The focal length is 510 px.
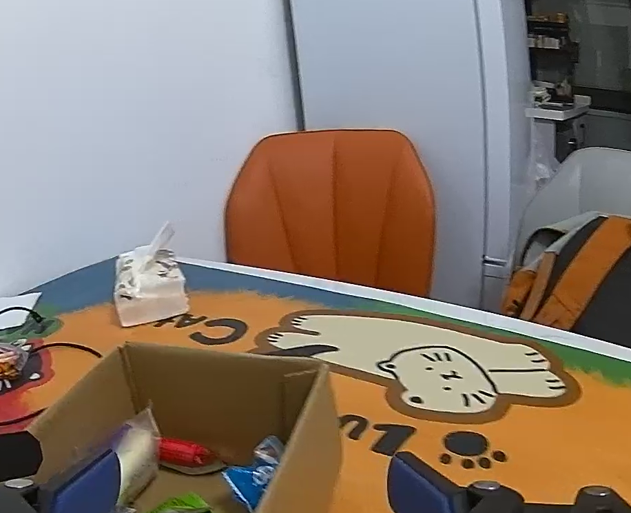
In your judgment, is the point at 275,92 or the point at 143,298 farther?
the point at 275,92

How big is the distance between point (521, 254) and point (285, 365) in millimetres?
717

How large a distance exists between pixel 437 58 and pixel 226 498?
1045mm

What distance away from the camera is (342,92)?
1232 mm

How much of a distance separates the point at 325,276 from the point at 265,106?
0.444m

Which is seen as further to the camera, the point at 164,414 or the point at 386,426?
the point at 386,426

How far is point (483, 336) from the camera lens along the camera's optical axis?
1.762 ft

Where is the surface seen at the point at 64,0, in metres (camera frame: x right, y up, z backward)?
(-0.427, 0.482, -0.770)

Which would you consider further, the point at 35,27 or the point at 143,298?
the point at 35,27

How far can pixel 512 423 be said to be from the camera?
39.4cm

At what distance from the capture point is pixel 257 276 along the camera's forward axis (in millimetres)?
740

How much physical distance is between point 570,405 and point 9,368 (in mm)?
586

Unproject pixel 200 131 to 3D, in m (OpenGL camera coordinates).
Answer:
(-0.242, 0.277, -1.085)

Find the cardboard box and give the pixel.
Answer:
(284, 430)

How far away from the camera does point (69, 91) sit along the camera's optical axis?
815 mm

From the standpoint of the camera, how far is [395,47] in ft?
3.704

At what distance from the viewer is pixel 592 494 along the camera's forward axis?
0.268 ft

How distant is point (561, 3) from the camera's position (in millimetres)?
2690
